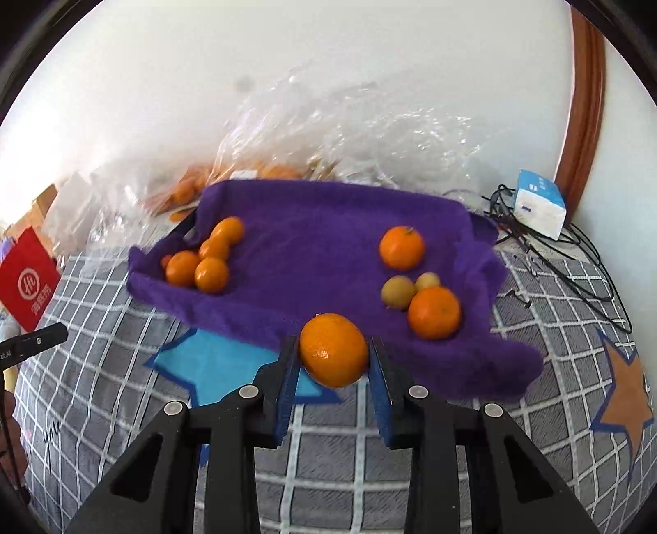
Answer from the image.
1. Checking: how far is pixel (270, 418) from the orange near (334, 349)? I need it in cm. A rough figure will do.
About 4 centimetres apart.
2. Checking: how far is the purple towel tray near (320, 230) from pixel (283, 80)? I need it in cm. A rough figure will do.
About 21 centimetres apart.
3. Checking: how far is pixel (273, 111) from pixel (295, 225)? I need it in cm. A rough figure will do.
About 21 centimetres apart.
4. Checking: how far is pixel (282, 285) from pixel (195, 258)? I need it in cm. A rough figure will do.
About 10 centimetres apart.
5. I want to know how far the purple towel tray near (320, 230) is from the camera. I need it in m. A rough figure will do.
I'd estimate 0.28 metres.
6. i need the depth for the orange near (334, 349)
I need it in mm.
About 103 millimetres.
